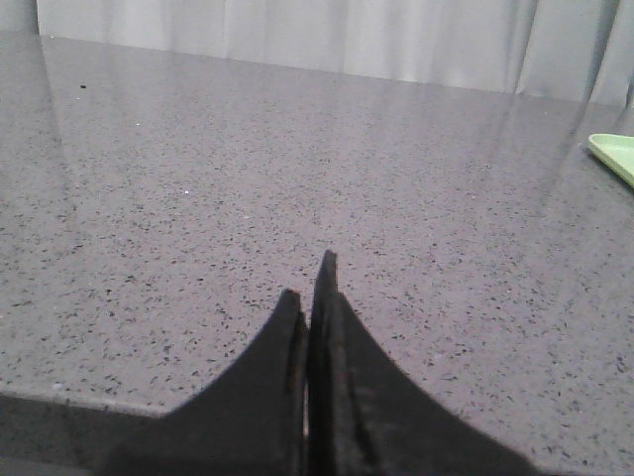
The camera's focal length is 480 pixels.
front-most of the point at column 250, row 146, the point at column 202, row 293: The point at column 202, row 293
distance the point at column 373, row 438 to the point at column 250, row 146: 377 mm
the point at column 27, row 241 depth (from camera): 262 mm
